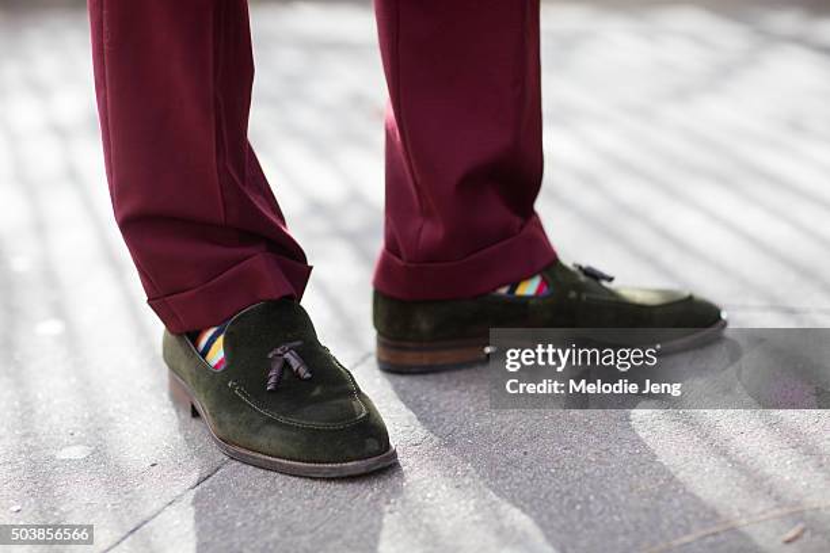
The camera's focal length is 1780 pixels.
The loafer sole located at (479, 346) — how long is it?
0.29m
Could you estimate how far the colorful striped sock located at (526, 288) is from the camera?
1.46m
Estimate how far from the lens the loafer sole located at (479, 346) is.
1.47m
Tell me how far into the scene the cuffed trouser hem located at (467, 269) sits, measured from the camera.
1.44m
